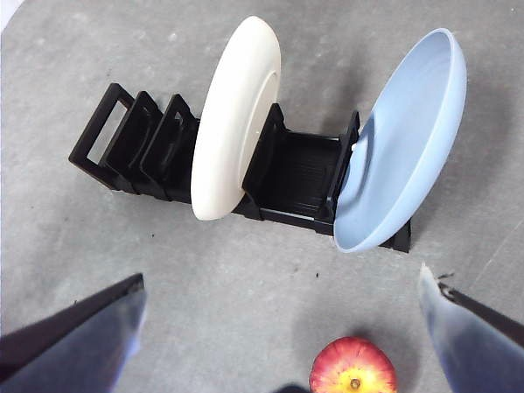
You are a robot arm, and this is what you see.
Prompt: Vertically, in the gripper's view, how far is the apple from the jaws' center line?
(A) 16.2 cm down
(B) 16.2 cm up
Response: A

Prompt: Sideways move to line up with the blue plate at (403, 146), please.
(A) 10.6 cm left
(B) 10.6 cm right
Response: B

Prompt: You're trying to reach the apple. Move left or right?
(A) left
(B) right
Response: B

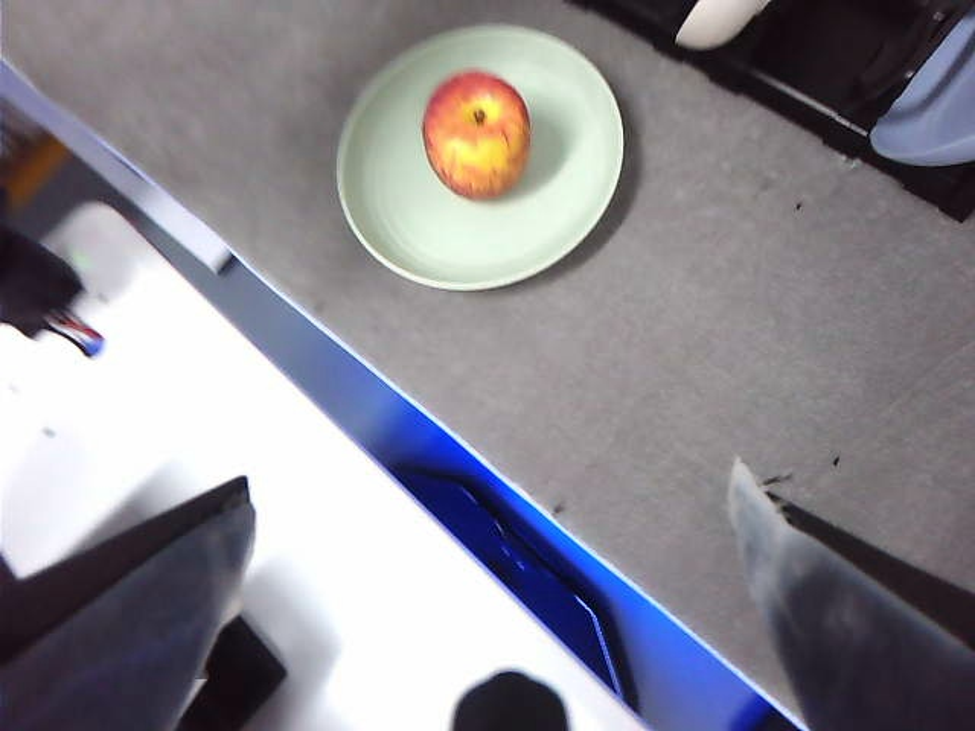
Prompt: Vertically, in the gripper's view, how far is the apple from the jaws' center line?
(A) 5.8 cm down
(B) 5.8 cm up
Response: B

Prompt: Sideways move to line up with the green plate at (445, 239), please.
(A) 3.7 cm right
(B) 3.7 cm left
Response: B

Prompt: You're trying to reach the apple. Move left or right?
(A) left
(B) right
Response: A

